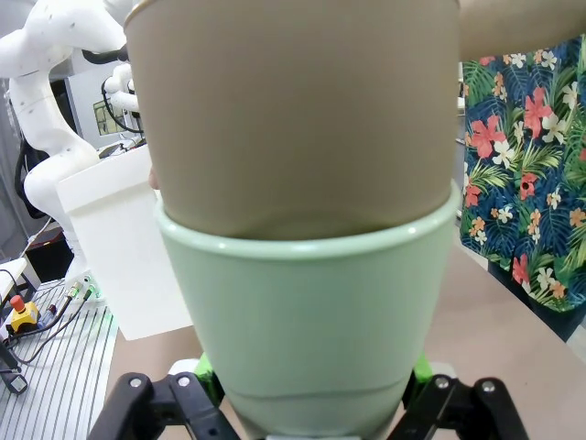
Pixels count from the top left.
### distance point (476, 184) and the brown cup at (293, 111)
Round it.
approximately 63 centimetres

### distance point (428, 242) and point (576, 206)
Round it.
approximately 48 centimetres

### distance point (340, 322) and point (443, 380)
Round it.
approximately 5 centimetres

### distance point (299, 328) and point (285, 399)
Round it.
approximately 3 centimetres

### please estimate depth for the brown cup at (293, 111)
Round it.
approximately 5 centimetres

